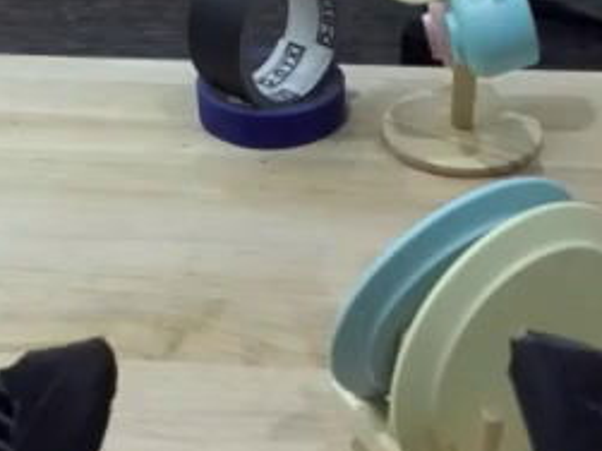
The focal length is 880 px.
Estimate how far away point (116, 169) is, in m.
0.535
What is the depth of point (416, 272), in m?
0.300
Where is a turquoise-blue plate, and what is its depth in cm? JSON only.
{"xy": [396, 284], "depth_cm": 30.1}
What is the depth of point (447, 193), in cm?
51.4
